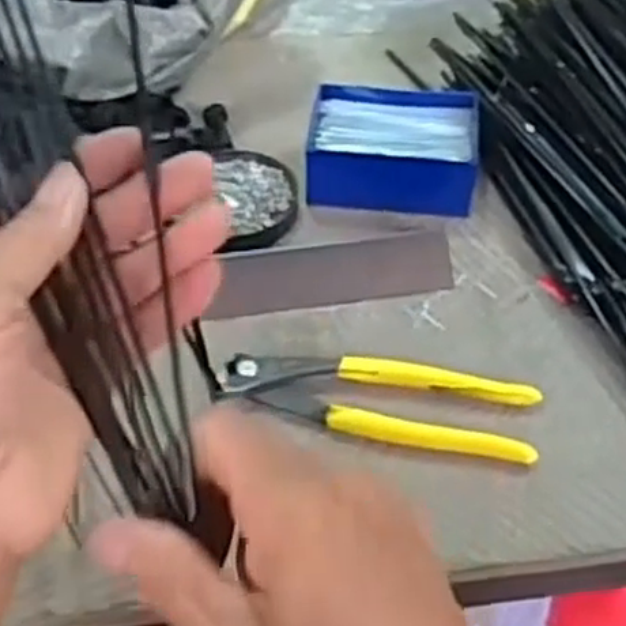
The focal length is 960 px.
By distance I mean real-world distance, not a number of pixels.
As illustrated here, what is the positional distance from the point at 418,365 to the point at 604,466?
108 mm

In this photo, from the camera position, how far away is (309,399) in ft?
1.70

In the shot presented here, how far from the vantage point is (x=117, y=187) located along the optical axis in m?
0.30

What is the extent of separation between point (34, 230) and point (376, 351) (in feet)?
0.97

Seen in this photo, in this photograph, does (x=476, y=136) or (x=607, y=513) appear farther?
(x=476, y=136)

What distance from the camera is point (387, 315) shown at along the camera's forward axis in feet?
1.83

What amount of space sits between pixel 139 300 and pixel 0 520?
76mm

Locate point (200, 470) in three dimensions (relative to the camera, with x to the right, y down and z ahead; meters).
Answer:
(-0.033, 0.046, 0.296)

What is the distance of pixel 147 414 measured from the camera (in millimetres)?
302

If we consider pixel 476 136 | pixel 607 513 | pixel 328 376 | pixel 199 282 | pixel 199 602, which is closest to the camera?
pixel 199 602

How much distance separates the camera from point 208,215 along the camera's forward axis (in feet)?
1.01

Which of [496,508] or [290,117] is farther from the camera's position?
[290,117]

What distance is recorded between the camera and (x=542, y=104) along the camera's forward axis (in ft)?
2.04

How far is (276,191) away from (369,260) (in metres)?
0.09

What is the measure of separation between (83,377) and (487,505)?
24.2 centimetres

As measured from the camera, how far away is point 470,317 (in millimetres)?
559

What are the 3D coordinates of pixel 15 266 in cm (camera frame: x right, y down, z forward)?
(-8.0, -1.3, 26.6)

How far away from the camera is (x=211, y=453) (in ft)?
0.95

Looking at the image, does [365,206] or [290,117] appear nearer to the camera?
[365,206]

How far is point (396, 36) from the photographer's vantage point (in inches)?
30.56

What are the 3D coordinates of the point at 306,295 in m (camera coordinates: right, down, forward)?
(-0.003, -0.010, 0.564)

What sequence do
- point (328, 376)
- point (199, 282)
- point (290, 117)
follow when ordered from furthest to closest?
point (290, 117) > point (328, 376) > point (199, 282)

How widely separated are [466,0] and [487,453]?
0.51 metres
